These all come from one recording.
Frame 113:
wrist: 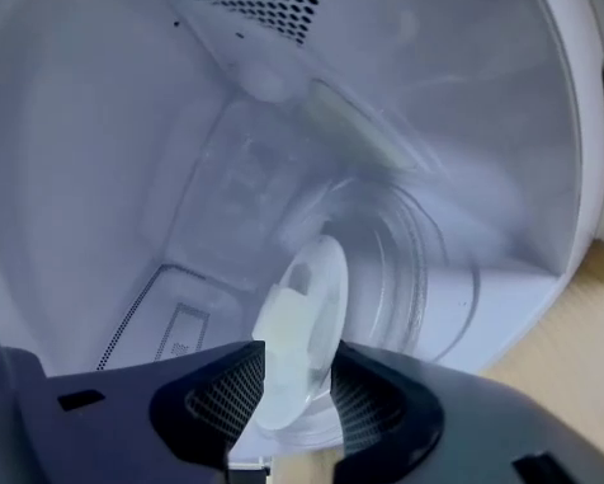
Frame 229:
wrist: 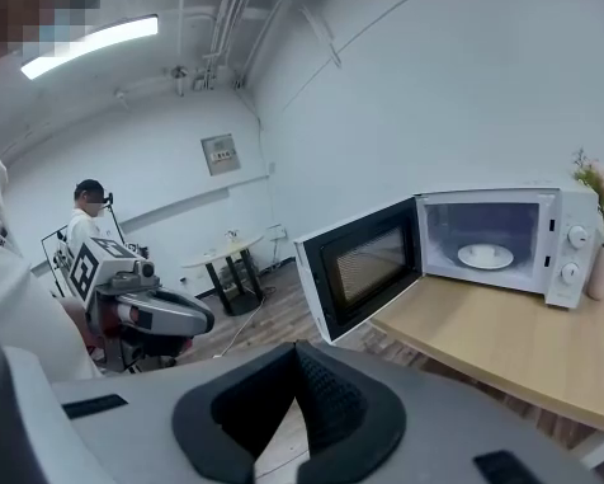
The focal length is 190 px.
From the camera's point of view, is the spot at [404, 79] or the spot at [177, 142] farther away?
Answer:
the spot at [177, 142]
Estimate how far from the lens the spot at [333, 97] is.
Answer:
1.380 m
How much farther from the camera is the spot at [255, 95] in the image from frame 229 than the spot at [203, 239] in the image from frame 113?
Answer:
2.032 m
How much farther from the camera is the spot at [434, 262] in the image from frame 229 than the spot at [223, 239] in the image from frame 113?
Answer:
0.201 m
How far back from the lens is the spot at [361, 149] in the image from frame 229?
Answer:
1.395 m
